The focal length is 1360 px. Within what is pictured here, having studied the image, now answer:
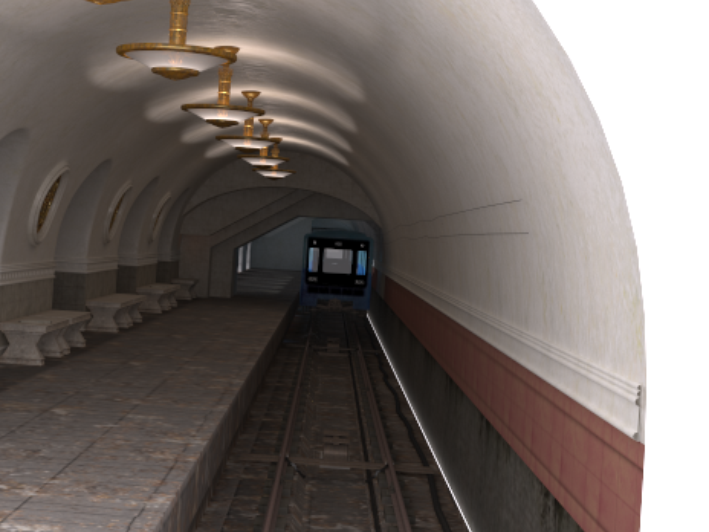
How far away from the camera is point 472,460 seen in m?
14.1

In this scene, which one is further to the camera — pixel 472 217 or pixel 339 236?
pixel 339 236

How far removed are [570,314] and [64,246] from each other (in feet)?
51.1

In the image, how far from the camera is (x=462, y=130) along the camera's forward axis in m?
11.2

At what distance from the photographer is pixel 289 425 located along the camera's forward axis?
18.8 meters

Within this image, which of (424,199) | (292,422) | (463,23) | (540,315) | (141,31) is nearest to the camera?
(463,23)

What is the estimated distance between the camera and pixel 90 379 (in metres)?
15.6

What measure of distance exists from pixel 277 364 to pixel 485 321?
17.6 meters

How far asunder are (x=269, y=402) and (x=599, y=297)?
630 inches

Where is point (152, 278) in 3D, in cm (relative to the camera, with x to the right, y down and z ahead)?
(-470, 30, 3127)

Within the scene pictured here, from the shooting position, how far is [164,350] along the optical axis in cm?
2003

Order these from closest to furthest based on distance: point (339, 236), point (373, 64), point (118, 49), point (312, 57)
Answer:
1. point (118, 49)
2. point (373, 64)
3. point (312, 57)
4. point (339, 236)

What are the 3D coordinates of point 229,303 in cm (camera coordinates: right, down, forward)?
(-319, 96, 3465)

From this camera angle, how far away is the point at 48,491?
9035 mm

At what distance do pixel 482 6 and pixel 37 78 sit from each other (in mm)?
7667

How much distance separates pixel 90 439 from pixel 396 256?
19013mm

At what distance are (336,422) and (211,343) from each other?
7.88ft

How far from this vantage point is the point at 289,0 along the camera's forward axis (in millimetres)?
11876

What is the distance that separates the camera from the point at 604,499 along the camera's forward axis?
720cm

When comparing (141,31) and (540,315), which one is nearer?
(540,315)

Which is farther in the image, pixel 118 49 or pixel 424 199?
pixel 424 199

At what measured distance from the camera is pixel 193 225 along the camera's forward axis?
118ft

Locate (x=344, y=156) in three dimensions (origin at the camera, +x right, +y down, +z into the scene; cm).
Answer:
(-22, -233, 2895)
